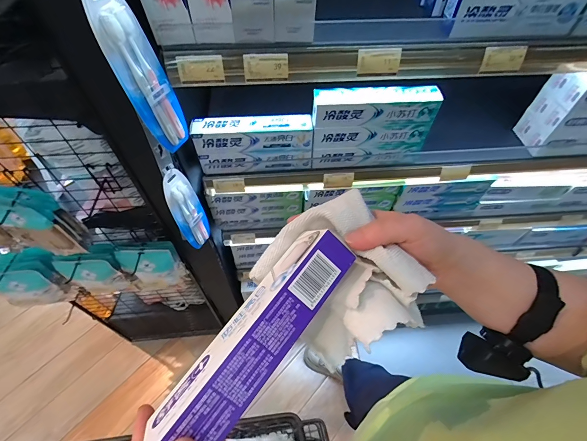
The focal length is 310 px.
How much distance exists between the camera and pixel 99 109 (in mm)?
484

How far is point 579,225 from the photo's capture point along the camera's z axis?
1051mm

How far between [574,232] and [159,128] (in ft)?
4.489

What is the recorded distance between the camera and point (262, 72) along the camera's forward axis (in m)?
0.472

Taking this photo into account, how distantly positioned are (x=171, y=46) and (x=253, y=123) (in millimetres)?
192

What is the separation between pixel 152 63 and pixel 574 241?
4.847 ft

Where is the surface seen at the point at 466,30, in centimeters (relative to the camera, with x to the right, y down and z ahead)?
(26.2, -28.7, 47.2)

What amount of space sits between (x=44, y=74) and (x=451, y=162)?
76.0cm

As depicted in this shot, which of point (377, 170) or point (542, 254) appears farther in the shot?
point (542, 254)

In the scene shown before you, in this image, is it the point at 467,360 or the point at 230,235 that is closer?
the point at 467,360

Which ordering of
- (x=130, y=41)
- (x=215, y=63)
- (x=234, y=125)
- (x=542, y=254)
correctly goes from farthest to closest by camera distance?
(x=542, y=254) > (x=234, y=125) > (x=215, y=63) > (x=130, y=41)

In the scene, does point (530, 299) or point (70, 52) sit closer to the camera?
point (530, 299)

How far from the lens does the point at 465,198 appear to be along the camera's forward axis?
0.846m

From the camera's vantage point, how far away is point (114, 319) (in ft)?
4.074

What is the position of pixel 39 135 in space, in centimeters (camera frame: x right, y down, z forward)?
(-42.9, -14.4, 52.7)

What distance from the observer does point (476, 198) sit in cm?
85.4

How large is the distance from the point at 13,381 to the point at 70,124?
1425mm

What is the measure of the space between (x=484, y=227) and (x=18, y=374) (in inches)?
75.48

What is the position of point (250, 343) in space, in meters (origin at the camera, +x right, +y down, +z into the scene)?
(-0.031, 0.087, 0.220)

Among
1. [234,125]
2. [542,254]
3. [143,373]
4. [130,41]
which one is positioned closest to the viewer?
[130,41]

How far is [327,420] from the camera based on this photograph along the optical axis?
131.2 centimetres

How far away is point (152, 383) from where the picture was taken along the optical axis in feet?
4.397

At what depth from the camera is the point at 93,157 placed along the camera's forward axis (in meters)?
0.569
